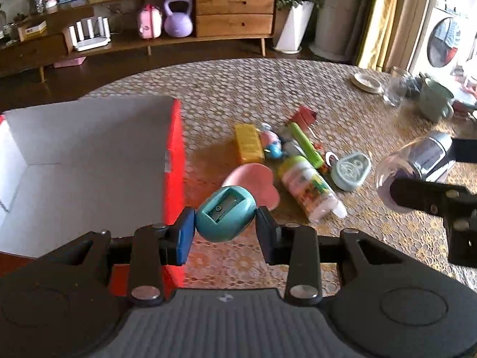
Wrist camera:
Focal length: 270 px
Which of these is longer in real life, the correction tape at <350, 170> or the teal pencil sharpener at <225, 215>?
The correction tape.
Answer farther or closer: relative to the camera, which way must the correction tape at <350, 170> move to reach the teal pencil sharpener at <225, 215>?
Closer.
Seen from the camera, does the plastic bottle at <310, 193> have to move closer or farther to get over to the teal pencil sharpener at <225, 215>?
Closer.
